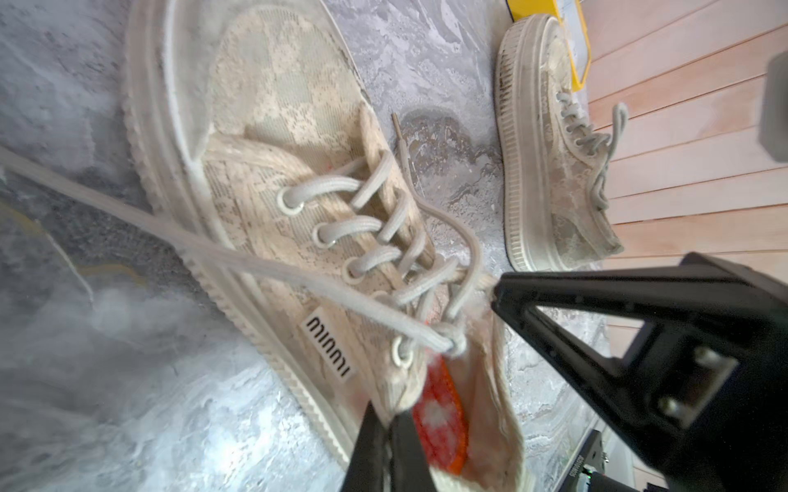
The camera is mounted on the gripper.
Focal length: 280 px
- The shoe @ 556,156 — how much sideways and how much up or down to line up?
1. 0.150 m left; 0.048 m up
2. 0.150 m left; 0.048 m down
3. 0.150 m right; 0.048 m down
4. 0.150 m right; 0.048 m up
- 4
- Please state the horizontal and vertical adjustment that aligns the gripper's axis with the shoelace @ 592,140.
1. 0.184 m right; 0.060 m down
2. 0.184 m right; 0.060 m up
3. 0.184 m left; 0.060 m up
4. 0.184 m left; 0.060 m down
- 2
